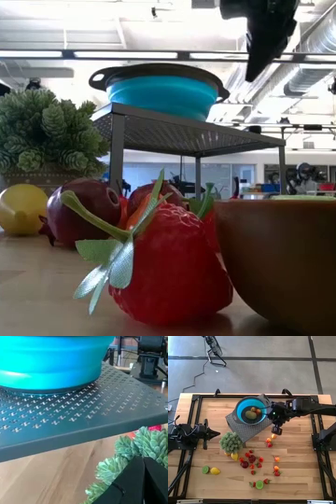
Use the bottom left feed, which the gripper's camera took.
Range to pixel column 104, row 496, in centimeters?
It's about 7 centimeters away.
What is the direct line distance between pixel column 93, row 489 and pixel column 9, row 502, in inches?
7 inches or so.
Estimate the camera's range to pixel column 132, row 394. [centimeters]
It's about 27 centimeters away.
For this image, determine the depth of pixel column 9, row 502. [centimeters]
The depth is 32 centimeters.
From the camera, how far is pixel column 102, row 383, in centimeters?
Close to 32 centimeters.
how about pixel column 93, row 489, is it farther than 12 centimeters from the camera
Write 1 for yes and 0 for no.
1
